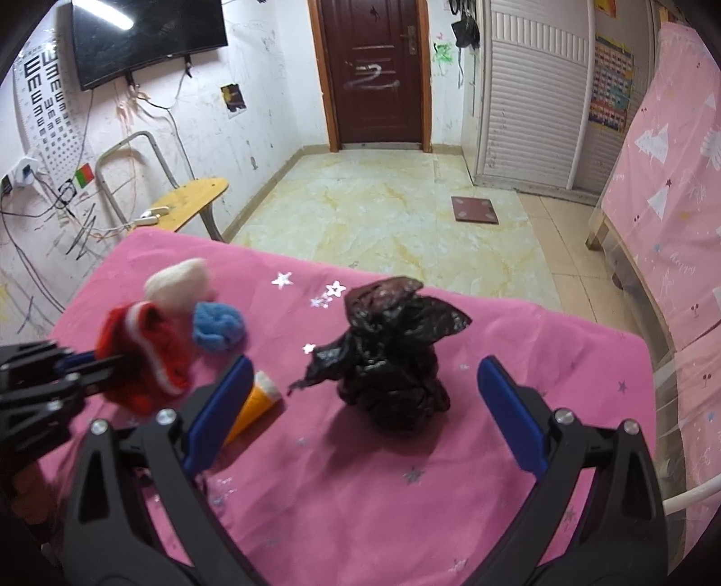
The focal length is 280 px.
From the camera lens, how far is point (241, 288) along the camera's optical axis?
19.1 cm

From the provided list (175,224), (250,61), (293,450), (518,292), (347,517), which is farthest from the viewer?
(250,61)

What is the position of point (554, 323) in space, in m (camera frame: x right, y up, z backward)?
(0.117, -0.024, -0.143)

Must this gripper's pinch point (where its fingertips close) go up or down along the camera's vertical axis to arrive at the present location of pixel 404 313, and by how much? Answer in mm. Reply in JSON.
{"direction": "up", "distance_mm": 24}

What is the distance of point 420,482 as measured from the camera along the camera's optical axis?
0.331 feet

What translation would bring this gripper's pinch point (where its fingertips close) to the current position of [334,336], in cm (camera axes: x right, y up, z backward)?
(-1.9, 0.6, -2.9)

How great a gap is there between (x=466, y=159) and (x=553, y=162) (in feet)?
2.320

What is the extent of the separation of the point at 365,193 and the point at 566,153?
1447mm

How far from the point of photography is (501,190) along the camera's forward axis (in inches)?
65.99

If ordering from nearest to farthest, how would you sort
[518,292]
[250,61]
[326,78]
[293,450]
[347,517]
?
[347,517] < [293,450] < [518,292] < [250,61] < [326,78]

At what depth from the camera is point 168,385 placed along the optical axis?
12.3 centimetres

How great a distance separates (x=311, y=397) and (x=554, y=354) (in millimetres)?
140

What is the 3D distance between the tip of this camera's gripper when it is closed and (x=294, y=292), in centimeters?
7.9

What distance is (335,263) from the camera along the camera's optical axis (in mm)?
1333

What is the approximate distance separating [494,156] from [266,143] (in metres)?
1.616

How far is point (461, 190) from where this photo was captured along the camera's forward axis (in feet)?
5.582

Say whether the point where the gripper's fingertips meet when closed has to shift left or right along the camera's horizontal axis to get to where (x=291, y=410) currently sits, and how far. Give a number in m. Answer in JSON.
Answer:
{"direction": "left", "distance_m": 0.040}

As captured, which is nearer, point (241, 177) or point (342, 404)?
point (342, 404)

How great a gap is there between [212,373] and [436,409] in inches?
5.14

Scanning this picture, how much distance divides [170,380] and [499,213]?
1.718 metres

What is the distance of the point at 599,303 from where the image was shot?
39.13 inches

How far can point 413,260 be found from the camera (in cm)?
129.8

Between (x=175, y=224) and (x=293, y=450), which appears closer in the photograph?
(x=293, y=450)

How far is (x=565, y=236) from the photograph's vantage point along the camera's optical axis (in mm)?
1324

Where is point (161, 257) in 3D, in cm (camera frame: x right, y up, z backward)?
(-21.3, 2.8, -23.2)

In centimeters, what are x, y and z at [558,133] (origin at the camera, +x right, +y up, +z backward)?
(124.6, 97.7, -127.2)

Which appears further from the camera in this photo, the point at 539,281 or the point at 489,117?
the point at 489,117
